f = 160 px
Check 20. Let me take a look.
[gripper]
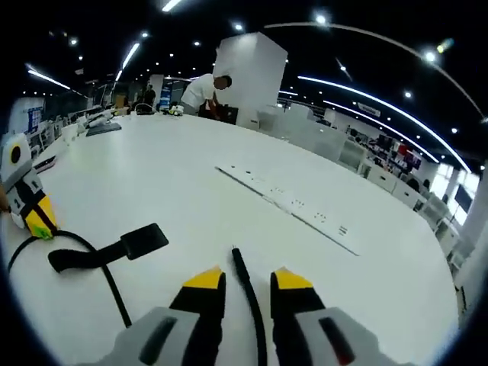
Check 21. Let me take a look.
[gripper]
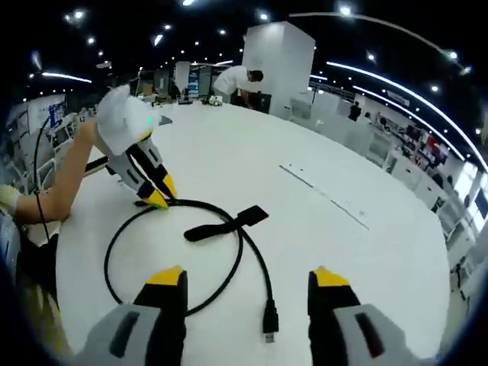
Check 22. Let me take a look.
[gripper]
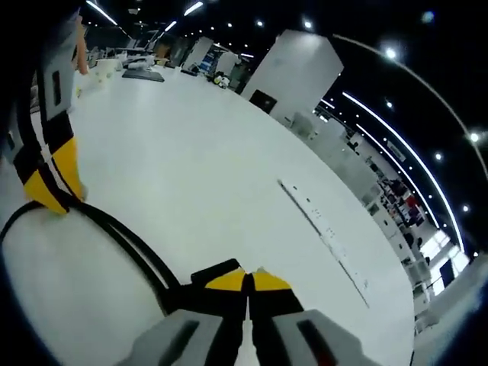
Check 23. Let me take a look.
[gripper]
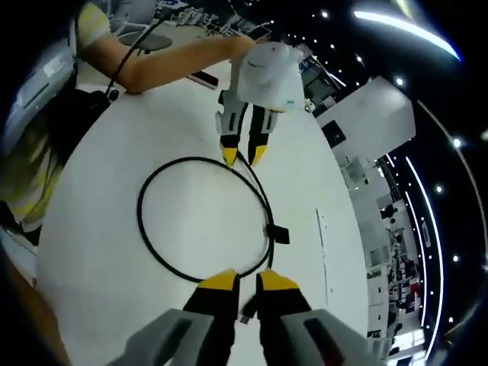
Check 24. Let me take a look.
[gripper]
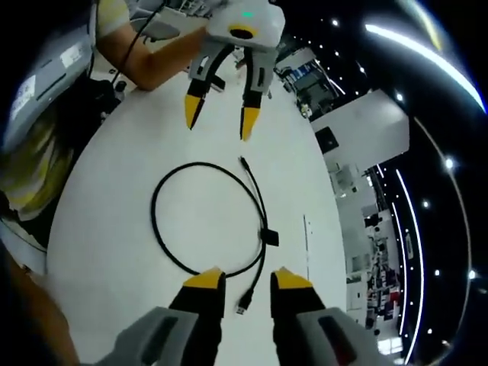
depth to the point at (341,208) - 3 feet
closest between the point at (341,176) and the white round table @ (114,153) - the white round table @ (114,153)
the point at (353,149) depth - 8 feet
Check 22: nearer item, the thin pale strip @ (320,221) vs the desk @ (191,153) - the desk
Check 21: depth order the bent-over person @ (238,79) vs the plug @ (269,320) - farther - the bent-over person
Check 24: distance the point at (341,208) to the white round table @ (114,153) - 4 feet
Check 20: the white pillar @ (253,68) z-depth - 7 feet
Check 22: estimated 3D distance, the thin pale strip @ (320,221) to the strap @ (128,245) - 1 foot
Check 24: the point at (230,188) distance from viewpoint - 1 foot
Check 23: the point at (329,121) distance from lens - 9 feet
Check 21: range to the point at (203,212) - 1 foot
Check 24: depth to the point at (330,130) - 8 feet
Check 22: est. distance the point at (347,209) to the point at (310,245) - 1 foot
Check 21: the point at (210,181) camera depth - 1 foot
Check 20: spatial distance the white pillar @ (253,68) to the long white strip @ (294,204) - 10 feet
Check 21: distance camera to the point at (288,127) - 3 feet
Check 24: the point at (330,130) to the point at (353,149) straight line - 2 feet
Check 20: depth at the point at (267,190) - 1 foot
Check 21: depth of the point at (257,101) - 8 feet
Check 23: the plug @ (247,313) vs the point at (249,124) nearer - the plug @ (247,313)
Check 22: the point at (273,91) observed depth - 8 feet
